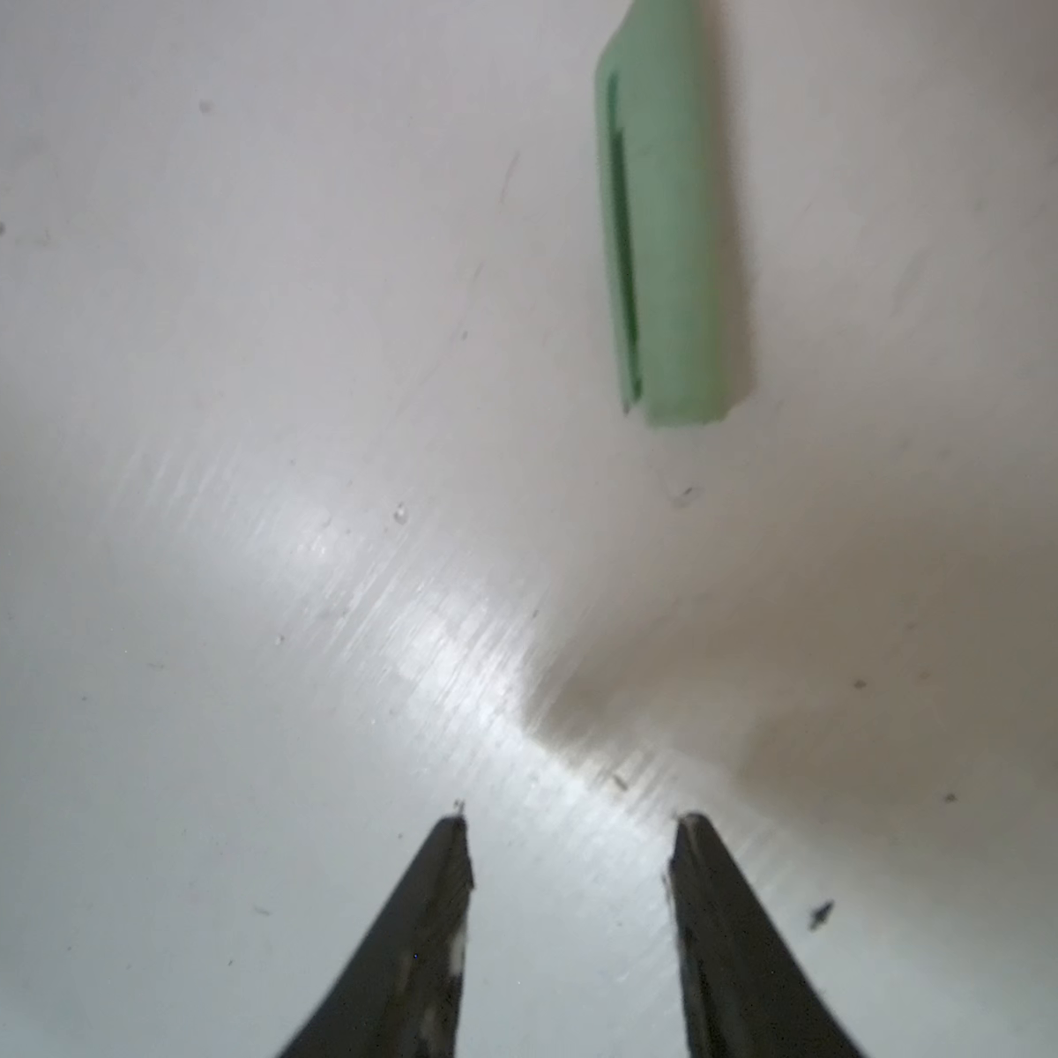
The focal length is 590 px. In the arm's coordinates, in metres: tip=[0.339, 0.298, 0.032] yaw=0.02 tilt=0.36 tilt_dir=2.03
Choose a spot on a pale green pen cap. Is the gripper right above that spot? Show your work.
Pale green pen cap: pixel (671, 230)
Going straight down, the gripper lands at: (583, 770)
Offset right in the image ≈ 0.015 m
Offset up in the image ≈ 0.091 m
Image right, in the arm's axes = (cos(yaw), sin(yaw)) = (cos(0.02), sin(0.02)) = (1.000, 0.020)
Image up, in the arm's axes = (-sin(yaw), cos(yaw)) = (-0.020, 1.000)
Move = offset right × image right + offset up × image up = 0.015 × (1.000, 0.020) + 0.091 × (-0.020, 1.000) = (0.013, 0.091) m
New position = tip + move = (0.339, 0.298) + (0.013, 0.091) = (0.352, 0.389) m
Length of the move = √(0.013² + 0.091²) = 0.092 m
Lined up (within 0.02 m)? 0.092 ≥ 0.02, so no
